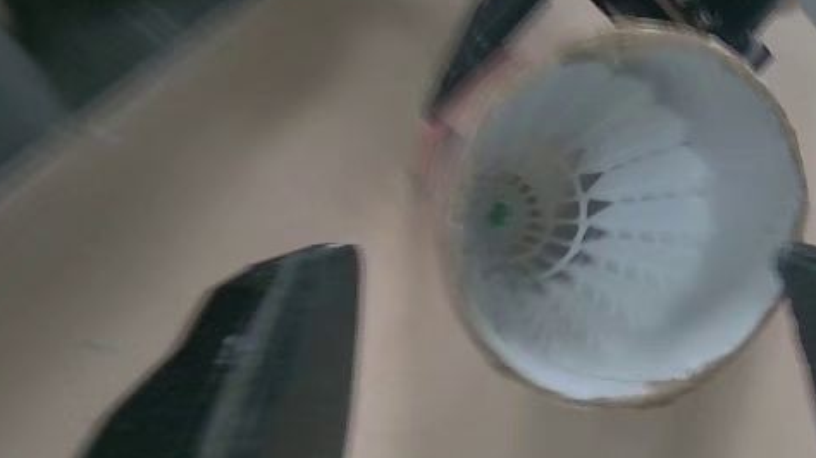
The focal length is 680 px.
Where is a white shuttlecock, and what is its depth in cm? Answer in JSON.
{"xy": [670, 150], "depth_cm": 14.8}
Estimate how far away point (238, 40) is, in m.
0.236
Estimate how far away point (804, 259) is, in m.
0.097
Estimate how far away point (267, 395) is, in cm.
6.1
